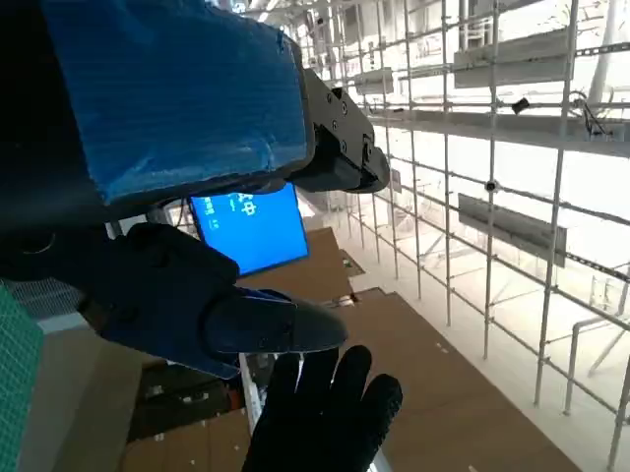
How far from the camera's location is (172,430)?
2528mm

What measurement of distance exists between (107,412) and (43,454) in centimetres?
68.8

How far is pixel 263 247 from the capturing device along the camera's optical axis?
1.324 m

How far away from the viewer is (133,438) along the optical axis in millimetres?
2491

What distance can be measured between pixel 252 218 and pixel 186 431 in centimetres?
190.9

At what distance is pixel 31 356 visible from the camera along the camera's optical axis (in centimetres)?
46.1

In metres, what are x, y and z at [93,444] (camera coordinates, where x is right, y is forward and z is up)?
(-1.181, 2.045, -1.106)

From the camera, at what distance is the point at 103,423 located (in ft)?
7.267

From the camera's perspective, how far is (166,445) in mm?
2406

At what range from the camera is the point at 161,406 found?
2.747 m

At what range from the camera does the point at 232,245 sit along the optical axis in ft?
4.253

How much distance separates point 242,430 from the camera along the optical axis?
2.478 meters

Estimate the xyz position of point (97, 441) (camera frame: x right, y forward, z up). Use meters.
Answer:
(-1.188, 2.103, -1.116)

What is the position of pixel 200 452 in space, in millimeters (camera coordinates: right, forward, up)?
(-696, 2349, -1316)
